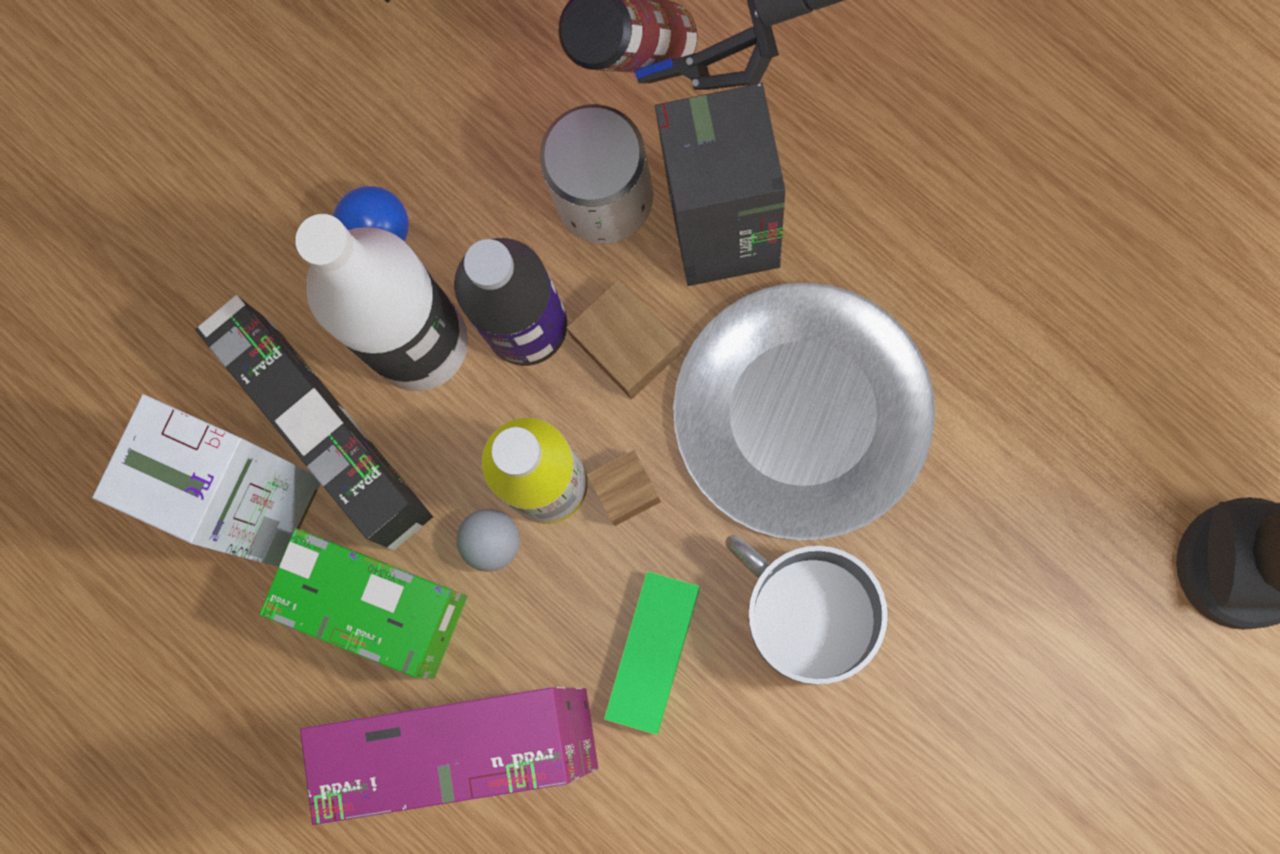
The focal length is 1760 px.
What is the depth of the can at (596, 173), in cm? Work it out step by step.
True size: about 7.1 cm
Edges: (549, 190), (646, 157)
Size in pixels = sqrt((646 - 549)^2 + (190 - 157)^2) = 102 px
Depth = focal length * true size / size in pixels = 1760 * 7.1 / 102 = 122.5 cm
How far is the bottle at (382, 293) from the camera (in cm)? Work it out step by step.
True size: about 7.2 cm
Edges: (337, 339), (417, 259)
Size in pixels = sqrt((417 - 337)^2 + (339 - 259)^2) = 113 px
Depth = focal length * true size / size in pixels = 1760 * 7.2 / 113 = 112.1 cm
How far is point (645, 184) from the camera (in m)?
1.253
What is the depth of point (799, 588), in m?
1.272
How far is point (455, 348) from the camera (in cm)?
127.7
